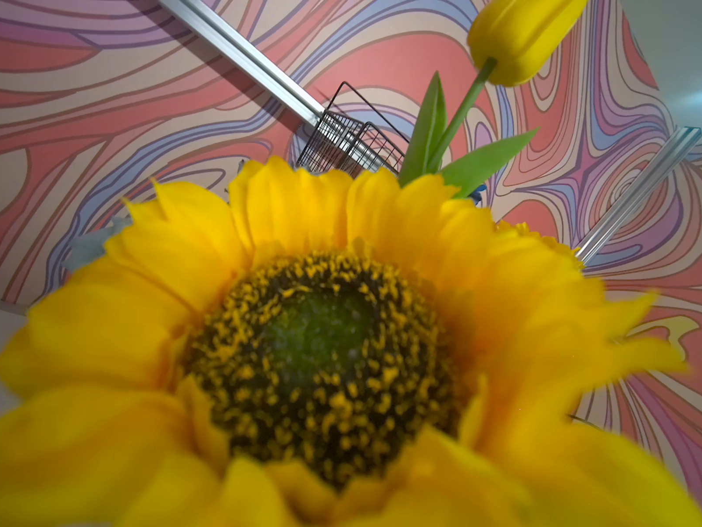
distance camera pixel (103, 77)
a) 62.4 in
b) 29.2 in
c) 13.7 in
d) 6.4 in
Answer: c
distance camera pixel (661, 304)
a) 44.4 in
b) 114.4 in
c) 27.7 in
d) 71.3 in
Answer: c
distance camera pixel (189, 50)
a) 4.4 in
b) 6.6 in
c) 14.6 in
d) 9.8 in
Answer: c
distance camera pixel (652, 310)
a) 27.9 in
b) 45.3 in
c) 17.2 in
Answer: a
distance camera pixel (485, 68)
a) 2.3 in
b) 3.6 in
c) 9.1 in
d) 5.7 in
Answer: d
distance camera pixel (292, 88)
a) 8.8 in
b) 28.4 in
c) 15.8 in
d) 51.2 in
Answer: c
